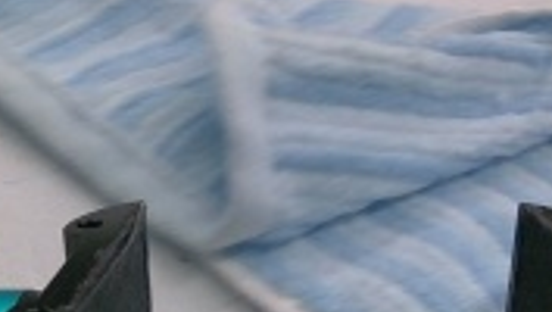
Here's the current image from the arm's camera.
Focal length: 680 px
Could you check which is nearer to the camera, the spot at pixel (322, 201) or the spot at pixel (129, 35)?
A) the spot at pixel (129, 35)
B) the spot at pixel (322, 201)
B) the spot at pixel (322, 201)
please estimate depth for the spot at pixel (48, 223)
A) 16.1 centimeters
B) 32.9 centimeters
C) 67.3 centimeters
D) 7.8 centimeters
A) 16.1 centimeters
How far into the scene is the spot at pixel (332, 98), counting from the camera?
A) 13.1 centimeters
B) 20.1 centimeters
B) 20.1 centimeters
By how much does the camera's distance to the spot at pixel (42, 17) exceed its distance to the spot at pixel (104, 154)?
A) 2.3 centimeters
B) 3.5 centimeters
B) 3.5 centimeters
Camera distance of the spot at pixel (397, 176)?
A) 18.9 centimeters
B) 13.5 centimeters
A) 18.9 centimeters
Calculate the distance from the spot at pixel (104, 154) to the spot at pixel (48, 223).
2.6 centimeters.
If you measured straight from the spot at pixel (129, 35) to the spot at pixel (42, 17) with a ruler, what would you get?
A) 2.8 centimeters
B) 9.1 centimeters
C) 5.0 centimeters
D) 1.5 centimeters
A) 2.8 centimeters
